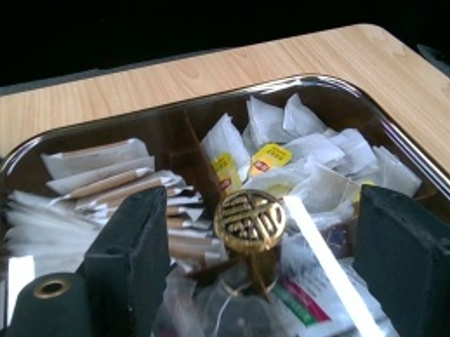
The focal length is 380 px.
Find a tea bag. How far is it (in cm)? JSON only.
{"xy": [70, 164], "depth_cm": 24.8}
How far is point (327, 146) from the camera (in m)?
0.25
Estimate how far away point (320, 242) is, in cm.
20.8
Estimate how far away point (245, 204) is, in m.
0.18
